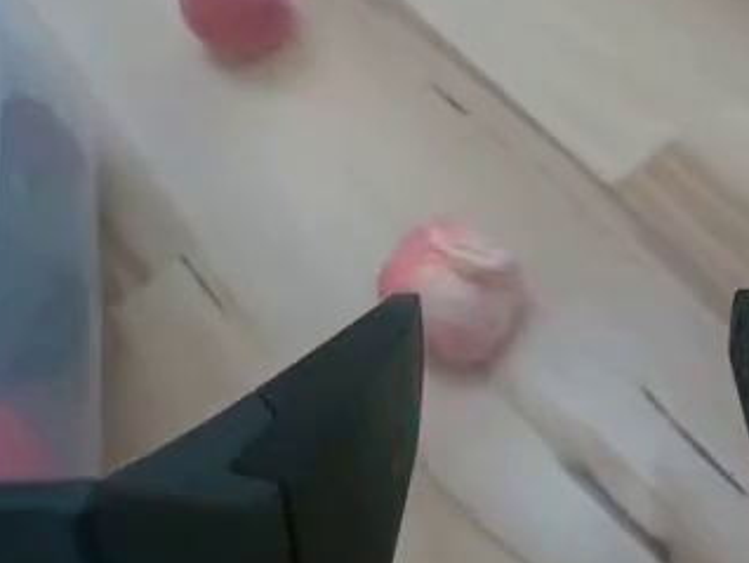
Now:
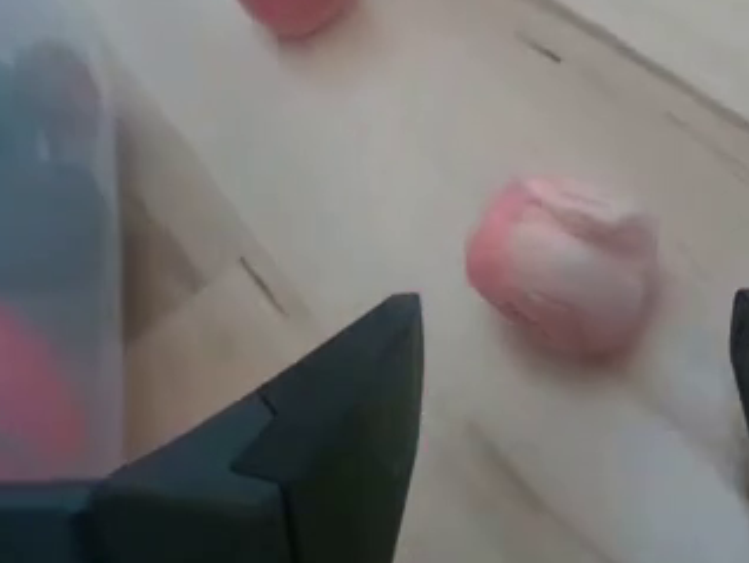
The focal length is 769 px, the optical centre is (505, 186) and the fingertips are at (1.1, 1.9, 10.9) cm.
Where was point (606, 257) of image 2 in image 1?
[483, 293]
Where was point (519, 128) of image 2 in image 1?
[425, 168]
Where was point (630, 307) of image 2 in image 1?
[499, 329]
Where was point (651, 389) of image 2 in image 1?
[512, 392]
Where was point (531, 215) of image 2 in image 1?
[430, 259]
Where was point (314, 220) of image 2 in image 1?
[250, 232]
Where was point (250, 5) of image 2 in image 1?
[199, 31]
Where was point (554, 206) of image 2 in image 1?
[448, 253]
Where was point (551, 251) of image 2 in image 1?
[443, 287]
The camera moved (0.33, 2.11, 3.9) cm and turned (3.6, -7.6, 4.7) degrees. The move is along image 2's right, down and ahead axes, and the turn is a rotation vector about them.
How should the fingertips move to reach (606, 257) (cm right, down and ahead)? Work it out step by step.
In image 1: (483, 293)
Lens distortion: small
Without the rotation = (483, 293) rotated by (-3.6, 7.6, -4.7) degrees = (597, 341)
Disparity in y = 341 − 257 = 84 px
Pixels from centre = 341 − 186 = 155 px
Depth = (focal length × move down − pixels from centre × move ahead) / disparity = (769 × 2.11 − 155 × 3.9) / 84 = (1622.59 − 604.5) / 84 = 1018.09 / 84 = 12.1 cm
Right of the camera = (x − centre x) × depth / focal length = (606 − 505) × 12.1 / 769 = 1.6 cm
Down from the camera = (y − centre y) × depth / focal length = (257 − 186) × 12.1 / 769 = 1.1 cm
Offset = (right, down, depth) − fingertips = (1.6, 1.1, 12.1) − (1.1, 1.9, 10.9) = (0.5, -0.8, 1.2) cm
Would closing now pinch that exact spot? maybe
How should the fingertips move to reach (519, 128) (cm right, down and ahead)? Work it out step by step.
In image 1: (425, 168)
Lens distortion: small
Without the rotation = (425, 168) rotated by (-3.6, 7.6, -4.7) degrees = (528, 219)
Disparity in y = 219 − 128 = 91 px
Pixels from centre = 219 − 186 = 33 px
Depth = (focal length × move down − pixels from centre × move ahead) / disparity = (769 × 2.11 − 33 × 3.9) / 91 = (1622.59 − 128.7) / 91 = 1493.89 / 91 = 16.4 cm
Right of the camera = (x − centre x) × depth / focal length = (519 − 505) × 16.4 / 769 = 0.3 cm
Down from the camera = (y − centre y) × depth / focal length = (128 − 186) × 16.4 / 769 = -1.2 cm
Offset = (right, down, depth) − fingertips = (0.3, -1.2, 16.4) − (1.1, 1.9, 10.9) = (-0.8, -3.1, 5.5) cm
Would closing now pinch that exact spot? no
